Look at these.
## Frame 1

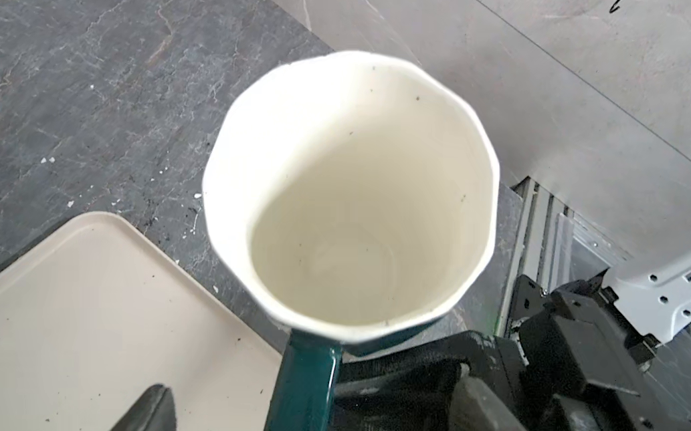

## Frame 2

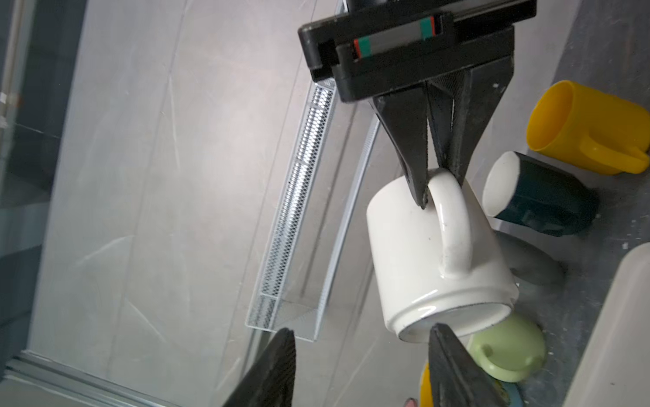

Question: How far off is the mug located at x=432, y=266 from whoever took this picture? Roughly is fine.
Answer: 0.15m

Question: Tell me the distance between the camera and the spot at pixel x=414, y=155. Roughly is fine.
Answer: 0.13m

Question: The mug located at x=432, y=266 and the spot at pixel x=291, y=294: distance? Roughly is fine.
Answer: 0.57m

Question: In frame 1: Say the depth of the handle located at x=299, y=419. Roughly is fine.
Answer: 0.12m

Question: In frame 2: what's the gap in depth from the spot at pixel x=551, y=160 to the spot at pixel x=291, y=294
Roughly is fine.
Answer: 0.25m

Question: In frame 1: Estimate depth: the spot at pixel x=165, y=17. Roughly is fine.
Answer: 0.60m

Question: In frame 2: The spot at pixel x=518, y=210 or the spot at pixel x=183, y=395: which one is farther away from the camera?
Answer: the spot at pixel x=183, y=395

